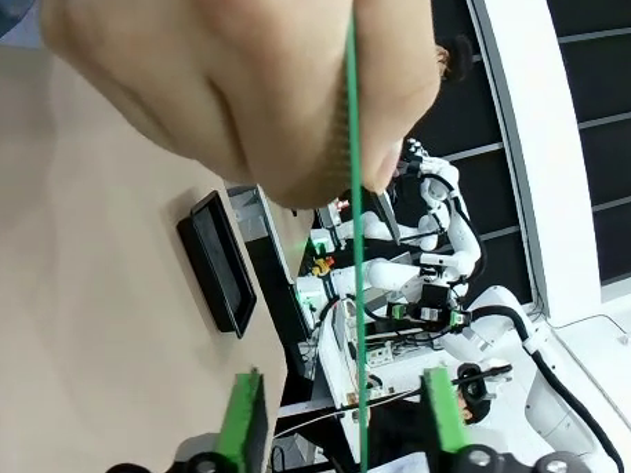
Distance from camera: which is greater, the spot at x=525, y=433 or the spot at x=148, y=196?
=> the spot at x=525, y=433
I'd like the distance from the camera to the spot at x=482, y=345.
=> about 976 millimetres
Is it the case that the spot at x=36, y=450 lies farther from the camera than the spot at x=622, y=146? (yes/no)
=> no
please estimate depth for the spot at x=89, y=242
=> about 419 millimetres
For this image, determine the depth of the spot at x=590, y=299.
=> about 4506 millimetres
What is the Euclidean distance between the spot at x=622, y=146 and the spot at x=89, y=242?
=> about 5140 millimetres
